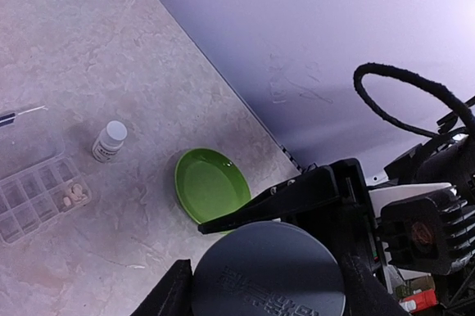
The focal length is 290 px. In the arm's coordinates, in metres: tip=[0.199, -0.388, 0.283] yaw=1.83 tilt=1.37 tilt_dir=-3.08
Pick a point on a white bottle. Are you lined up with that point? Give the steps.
White bottle: pixel (108, 145)
Spot straight below the gripper: (266, 272)
Gap right in the image: about -0.051 m
Gap up in the image: about 0.195 m
Image right, in the arm's axes = (cos(yaw), sin(yaw)) = (cos(1.83), sin(1.83)) = (-0.256, 0.967)
Image up, in the arm's axes = (-sin(yaw), cos(yaw)) = (-0.967, -0.256)
Move = gap right * image right + gap up * image up = -0.051 * (-0.256, 0.967) + 0.195 * (-0.967, -0.256) = (-0.176, -0.099) m
Goal = tip + move = (0.199, -0.388) + (-0.176, -0.099) = (0.023, -0.487) m
Distance to move = sqrt((-0.176)^2 + (-0.099)^2) = 0.202 m
Lined up (within 0.02 m)? 0.202 >= 0.02, so no
